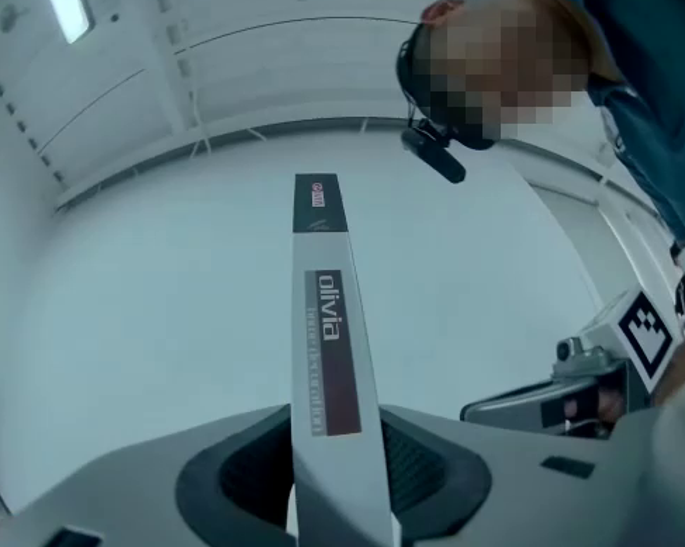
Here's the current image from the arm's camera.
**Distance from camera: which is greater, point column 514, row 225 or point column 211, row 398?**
point column 514, row 225

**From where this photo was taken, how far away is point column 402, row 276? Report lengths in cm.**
about 61.9cm

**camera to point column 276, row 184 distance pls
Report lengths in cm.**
about 86.2cm

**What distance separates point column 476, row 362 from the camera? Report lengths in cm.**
about 48.4cm

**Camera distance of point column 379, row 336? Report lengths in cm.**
about 52.6cm

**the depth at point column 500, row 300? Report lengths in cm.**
about 57.5cm

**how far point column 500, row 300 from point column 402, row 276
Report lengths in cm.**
about 31.7cm

